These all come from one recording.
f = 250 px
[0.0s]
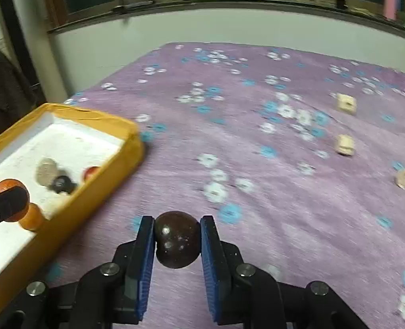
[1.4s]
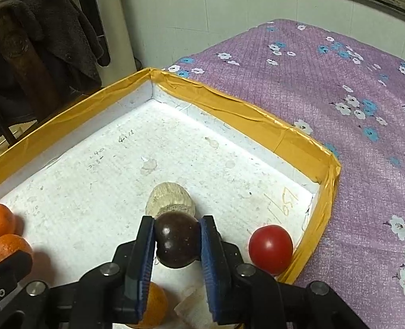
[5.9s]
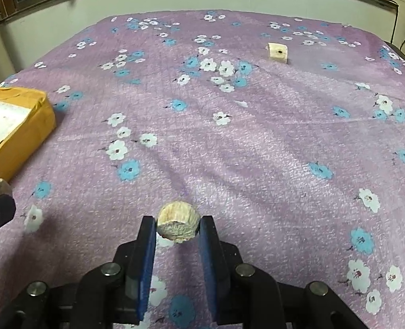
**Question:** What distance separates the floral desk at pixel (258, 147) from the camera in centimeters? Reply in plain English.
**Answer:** The estimated depth of the floral desk at pixel (258, 147) from the camera is 21.0 cm.

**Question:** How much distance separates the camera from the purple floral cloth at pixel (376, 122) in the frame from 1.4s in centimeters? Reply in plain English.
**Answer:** From the lens, the purple floral cloth at pixel (376, 122) in the frame from 1.4s is about 24.5 cm away.

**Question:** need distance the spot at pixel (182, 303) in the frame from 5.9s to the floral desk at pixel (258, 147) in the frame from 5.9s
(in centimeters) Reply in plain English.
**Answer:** Straight-line distance, the spot at pixel (182, 303) in the frame from 5.9s to the floral desk at pixel (258, 147) in the frame from 5.9s: 14.0 cm.

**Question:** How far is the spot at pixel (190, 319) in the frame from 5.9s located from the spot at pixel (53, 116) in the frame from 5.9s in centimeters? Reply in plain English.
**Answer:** Straight-line distance, the spot at pixel (190, 319) in the frame from 5.9s to the spot at pixel (53, 116) in the frame from 5.9s: 24.9 cm.

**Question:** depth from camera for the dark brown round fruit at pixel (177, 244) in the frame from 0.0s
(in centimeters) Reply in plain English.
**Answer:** The distance from the camera to the dark brown round fruit at pixel (177, 244) in the frame from 0.0s is 10.3 cm.

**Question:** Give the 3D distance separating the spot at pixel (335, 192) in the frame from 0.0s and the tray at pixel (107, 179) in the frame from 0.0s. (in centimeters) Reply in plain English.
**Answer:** The distance from the spot at pixel (335, 192) in the frame from 0.0s to the tray at pixel (107, 179) in the frame from 0.0s is 23.3 cm.

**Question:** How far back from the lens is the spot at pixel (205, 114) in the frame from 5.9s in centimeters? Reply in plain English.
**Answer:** Relative to the camera, the spot at pixel (205, 114) in the frame from 5.9s sits at a depth of 24.2 cm.

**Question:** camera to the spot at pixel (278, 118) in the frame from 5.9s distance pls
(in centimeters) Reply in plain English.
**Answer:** From the lens, the spot at pixel (278, 118) in the frame from 5.9s is about 23.6 cm away.

